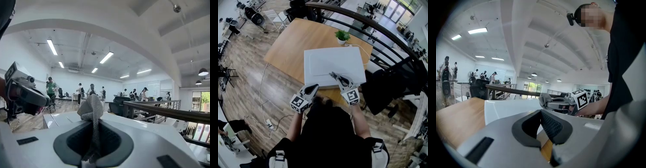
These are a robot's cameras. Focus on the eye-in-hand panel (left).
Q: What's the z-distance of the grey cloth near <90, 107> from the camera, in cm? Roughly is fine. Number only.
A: 11
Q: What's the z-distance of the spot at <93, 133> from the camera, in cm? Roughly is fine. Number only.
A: 8
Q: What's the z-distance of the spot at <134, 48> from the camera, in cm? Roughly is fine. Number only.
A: 137
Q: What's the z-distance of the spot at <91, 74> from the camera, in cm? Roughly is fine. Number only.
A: 594
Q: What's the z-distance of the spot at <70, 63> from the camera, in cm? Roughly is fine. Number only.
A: 513
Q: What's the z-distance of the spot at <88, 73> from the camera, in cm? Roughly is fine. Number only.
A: 587
